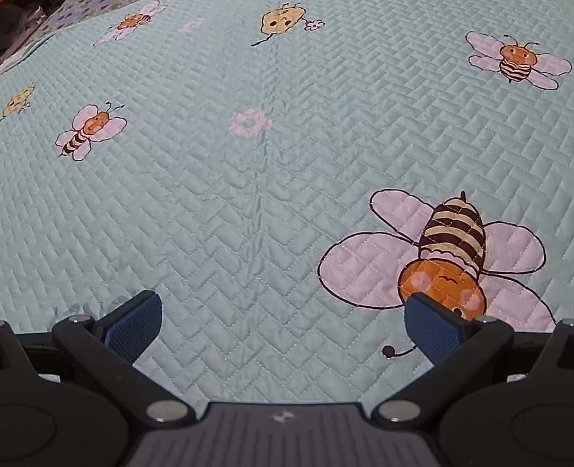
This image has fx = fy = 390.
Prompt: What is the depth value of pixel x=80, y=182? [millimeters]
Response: 441

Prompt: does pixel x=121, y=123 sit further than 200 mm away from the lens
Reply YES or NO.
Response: YES

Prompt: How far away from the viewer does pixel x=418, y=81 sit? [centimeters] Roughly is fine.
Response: 40

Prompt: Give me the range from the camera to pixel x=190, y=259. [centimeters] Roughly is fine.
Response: 34

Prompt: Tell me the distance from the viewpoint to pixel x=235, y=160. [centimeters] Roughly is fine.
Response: 40

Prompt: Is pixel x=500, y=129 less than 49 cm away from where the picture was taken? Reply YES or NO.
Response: YES

